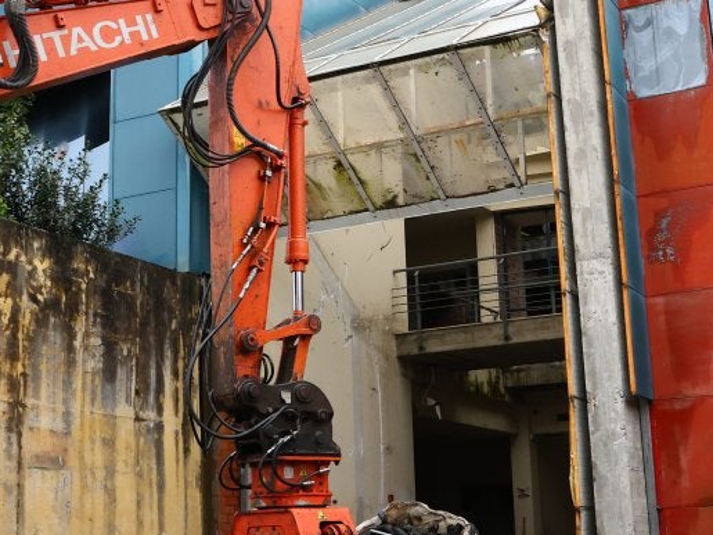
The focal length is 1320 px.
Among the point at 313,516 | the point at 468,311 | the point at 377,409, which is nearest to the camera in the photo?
the point at 313,516

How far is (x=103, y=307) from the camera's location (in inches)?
567

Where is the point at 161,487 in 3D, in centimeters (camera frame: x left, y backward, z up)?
(217, -1484, -243)

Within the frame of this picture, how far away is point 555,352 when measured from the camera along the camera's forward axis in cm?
2061

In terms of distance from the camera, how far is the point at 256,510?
851 cm

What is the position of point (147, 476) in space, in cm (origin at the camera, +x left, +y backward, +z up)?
(230, -1465, -228)

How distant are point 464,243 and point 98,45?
14744 millimetres

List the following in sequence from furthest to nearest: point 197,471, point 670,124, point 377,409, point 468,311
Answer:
point 468,311, point 377,409, point 197,471, point 670,124

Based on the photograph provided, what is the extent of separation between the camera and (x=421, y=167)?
17538 millimetres

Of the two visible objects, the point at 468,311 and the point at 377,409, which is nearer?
the point at 377,409

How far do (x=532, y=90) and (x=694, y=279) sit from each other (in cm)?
461

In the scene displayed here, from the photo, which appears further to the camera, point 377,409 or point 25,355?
point 377,409

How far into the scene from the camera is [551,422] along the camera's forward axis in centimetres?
2420

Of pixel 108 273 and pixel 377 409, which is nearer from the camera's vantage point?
pixel 108 273

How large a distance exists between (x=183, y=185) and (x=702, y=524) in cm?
766

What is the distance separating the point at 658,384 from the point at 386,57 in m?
6.23

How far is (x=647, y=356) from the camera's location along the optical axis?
1254 cm

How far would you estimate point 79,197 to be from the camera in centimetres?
1609

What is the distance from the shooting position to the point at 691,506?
12.2m

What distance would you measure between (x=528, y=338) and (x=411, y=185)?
2.97 m

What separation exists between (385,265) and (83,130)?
4.76 metres

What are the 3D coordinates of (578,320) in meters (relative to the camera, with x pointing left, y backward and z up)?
(-2.07, -12.53, -0.49)

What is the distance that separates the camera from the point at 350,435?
56.4 feet
